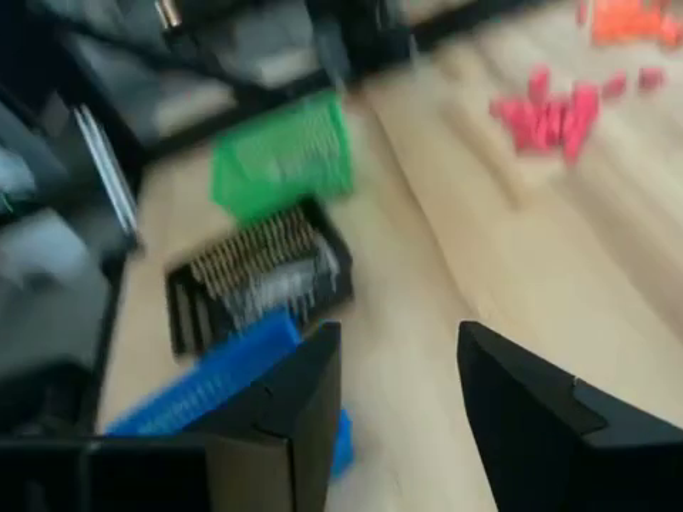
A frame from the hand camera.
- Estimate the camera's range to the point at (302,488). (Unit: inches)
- 2.5in
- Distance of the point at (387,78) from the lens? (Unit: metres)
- 0.615m
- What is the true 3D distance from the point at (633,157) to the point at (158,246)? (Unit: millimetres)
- 499mm
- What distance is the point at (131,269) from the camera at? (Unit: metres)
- 0.538m
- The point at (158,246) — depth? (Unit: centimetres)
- 54.9cm
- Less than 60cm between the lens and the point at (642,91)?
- Yep
